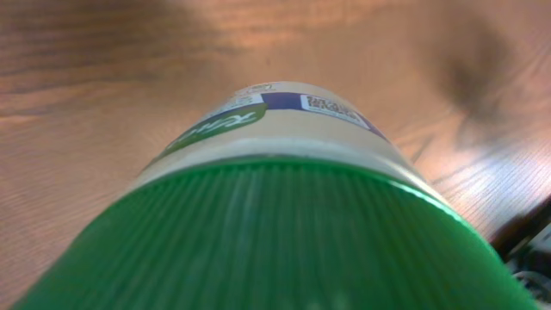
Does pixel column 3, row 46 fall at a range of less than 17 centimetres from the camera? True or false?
False.
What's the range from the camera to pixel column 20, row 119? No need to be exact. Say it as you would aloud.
Twenty-two centimetres.
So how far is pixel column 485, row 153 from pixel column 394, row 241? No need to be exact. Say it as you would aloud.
Forty-six centimetres.
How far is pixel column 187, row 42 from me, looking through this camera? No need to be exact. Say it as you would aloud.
Twenty-seven centimetres.
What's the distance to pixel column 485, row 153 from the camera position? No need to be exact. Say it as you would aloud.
Forty-two centimetres.
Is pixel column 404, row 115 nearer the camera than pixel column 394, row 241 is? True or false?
False.
